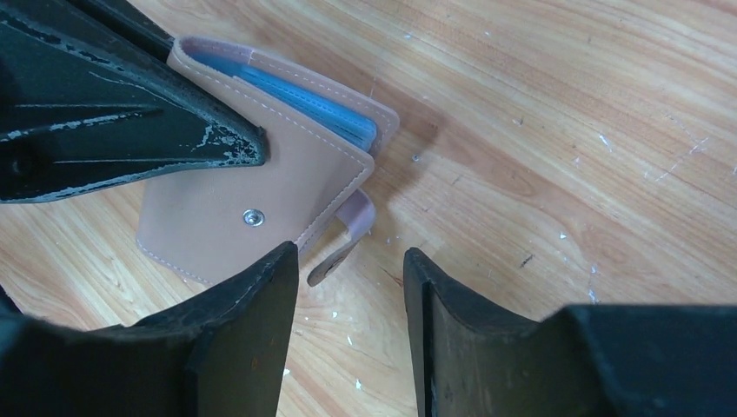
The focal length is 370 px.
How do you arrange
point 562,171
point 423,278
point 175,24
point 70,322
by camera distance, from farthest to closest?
point 70,322
point 175,24
point 562,171
point 423,278

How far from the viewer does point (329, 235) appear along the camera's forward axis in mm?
185

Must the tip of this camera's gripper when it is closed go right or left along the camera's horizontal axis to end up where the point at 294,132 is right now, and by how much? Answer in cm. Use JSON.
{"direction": "left", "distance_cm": 1.9}

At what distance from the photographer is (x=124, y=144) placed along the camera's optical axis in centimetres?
11.9

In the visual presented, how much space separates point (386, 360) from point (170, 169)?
123 millimetres

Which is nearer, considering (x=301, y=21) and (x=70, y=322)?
(x=301, y=21)

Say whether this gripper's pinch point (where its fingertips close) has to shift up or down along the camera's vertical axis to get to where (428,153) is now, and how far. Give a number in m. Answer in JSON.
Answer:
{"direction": "up", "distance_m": 0.042}

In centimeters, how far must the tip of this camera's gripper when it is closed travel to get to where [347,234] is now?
3.2

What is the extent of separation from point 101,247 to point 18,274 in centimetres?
9.2

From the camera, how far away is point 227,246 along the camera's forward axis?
0.160 m

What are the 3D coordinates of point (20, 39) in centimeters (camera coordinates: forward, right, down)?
(9.1, -8.4, -4.1)

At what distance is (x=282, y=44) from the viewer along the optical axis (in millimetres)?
195

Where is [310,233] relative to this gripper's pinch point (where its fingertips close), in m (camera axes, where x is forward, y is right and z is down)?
(0.003, -0.016, -0.007)

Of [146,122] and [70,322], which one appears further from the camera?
[70,322]

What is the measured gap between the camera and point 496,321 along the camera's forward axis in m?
0.073

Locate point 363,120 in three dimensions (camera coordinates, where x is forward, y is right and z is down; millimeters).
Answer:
(140, 0, -32)

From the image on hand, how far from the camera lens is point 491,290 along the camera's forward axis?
6.23 inches

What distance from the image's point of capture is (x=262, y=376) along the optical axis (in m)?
0.097

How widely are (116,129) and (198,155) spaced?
2.5 centimetres

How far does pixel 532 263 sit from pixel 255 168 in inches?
4.63

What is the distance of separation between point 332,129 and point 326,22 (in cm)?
8.0

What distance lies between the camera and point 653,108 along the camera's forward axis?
139 millimetres

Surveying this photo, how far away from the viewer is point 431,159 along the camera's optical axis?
0.550ft

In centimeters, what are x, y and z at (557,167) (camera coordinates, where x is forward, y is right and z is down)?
(15.0, 7.8, -1.6)

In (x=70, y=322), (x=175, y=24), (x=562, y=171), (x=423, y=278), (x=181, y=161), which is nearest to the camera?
(x=423, y=278)

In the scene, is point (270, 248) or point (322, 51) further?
point (322, 51)

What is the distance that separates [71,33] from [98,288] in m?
0.207
